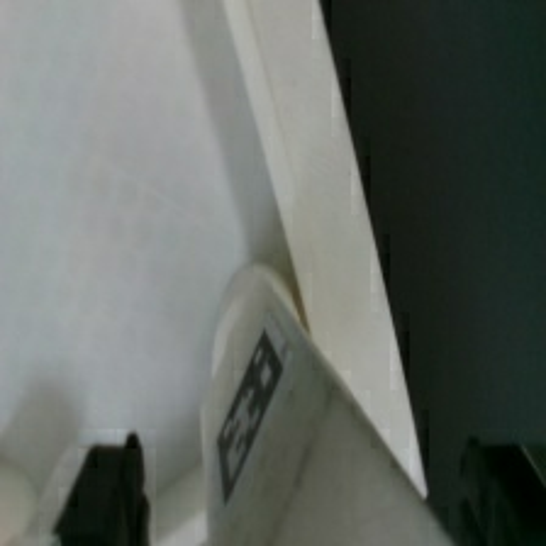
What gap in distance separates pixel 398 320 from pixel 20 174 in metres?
0.155

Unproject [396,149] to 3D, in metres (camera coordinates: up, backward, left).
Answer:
(0.027, -0.157, -0.048)

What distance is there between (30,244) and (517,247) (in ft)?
0.654

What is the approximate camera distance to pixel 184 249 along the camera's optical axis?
0.509 feet

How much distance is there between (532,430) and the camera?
173 mm

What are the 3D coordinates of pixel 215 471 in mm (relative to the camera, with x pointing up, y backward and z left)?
(-28, -95, 15)

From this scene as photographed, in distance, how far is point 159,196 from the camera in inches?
5.99

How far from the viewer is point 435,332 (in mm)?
166

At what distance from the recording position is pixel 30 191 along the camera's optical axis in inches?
5.86

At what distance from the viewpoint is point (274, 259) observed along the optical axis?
15.8cm

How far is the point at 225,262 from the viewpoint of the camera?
0.157 meters

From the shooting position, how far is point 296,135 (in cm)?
12.9

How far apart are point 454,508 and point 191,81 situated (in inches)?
6.10

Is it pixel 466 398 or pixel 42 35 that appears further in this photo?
pixel 466 398

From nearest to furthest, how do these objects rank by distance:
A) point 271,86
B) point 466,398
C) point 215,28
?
point 271,86
point 215,28
point 466,398

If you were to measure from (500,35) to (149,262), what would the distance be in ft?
0.492

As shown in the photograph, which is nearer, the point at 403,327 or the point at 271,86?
the point at 271,86
